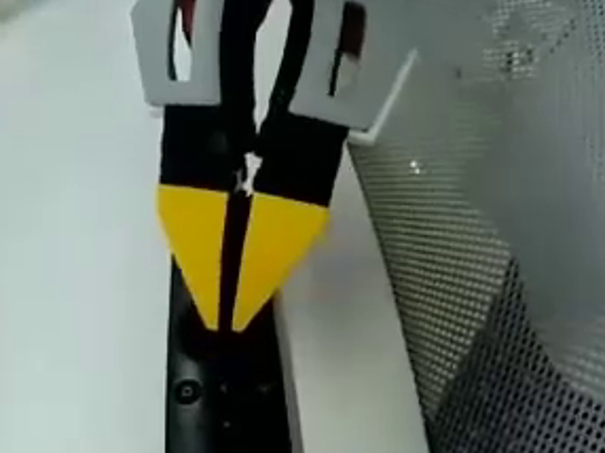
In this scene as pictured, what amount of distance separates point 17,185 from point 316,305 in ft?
0.59

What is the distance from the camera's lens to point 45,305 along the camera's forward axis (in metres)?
0.16

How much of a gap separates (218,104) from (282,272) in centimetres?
5.3

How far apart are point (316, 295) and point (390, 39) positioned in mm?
109

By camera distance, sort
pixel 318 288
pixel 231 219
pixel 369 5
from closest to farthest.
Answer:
1. pixel 369 5
2. pixel 231 219
3. pixel 318 288

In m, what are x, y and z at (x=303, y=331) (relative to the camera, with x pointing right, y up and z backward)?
(0.001, -0.041, -0.172)

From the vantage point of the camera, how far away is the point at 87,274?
17.8 centimetres

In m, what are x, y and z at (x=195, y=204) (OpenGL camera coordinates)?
(-0.031, 0.007, -0.129)

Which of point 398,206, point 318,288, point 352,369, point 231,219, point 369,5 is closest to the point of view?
point 369,5

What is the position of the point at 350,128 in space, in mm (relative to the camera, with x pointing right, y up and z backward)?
(14, 28, -123)

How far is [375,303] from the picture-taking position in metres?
0.19

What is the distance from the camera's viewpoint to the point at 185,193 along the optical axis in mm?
129

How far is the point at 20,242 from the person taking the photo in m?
0.19

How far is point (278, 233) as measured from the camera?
13.0 centimetres

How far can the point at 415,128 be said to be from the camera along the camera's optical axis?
240mm

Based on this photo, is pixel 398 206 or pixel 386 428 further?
pixel 398 206

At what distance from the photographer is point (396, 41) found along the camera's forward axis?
11.4cm

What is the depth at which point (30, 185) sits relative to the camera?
0.22 metres

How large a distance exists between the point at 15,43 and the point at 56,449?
448mm

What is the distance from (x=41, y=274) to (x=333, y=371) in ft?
0.44

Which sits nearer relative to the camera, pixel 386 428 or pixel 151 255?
pixel 386 428

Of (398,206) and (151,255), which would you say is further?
(398,206)

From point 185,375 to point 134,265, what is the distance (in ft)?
0.21
